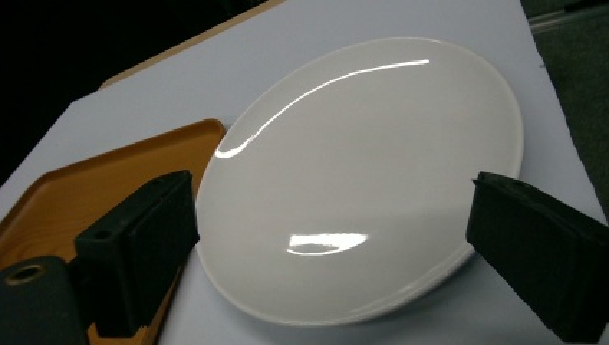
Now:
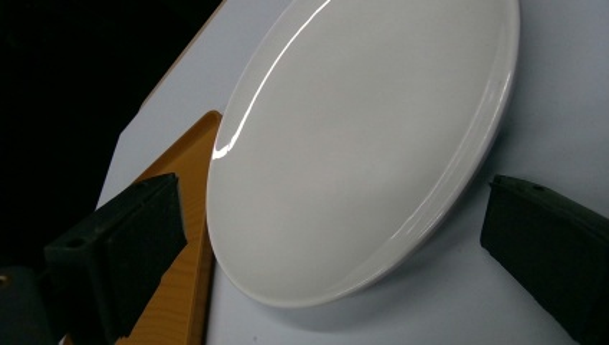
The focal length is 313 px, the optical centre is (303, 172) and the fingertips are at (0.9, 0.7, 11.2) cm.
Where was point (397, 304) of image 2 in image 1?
[382, 340]
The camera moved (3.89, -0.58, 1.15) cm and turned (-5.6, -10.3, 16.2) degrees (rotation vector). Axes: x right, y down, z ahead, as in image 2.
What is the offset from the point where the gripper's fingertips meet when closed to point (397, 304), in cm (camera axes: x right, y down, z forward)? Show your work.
Same point in image 1: (382, 340)
Lens distortion: small
Corrected for the turn = (382, 340) rotated by (5.6, 10.3, -16.2) degrees = (482, 277)
Parallax in x = 482 - 397 = 85 px
Pixels from centre = 482 - 303 = 179 px
Depth = (focal length * move right - pixels from centre * move ahead) / parallax = (313 * 3.89 - 179 * 1.15) / 85 = (1217.57 - 205.85) / 85 = 1011.72 / 85 = 11.9 cm
Right of the camera = (x - centre x) * depth / focal length = (397 - 303) * 11.9 / 313 = 3.6 cm
Down from the camera = (y - centre y) * depth / focal length = (304 - 172) * 11.9 / 313 = 5.0 cm
Offset = (right, down, depth) - fingertips = (3.6, 5.0, 11.9) - (0.9, 0.7, 11.2) = (2.7, 4.3, 0.7) cm
Between the fingers? no
